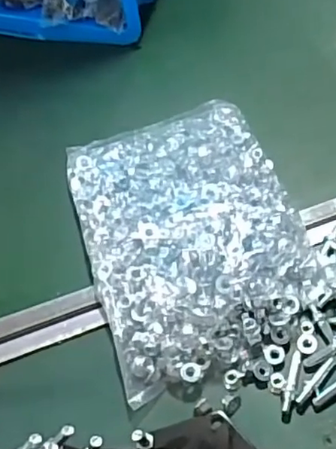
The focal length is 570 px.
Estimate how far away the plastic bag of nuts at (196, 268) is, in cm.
52.2
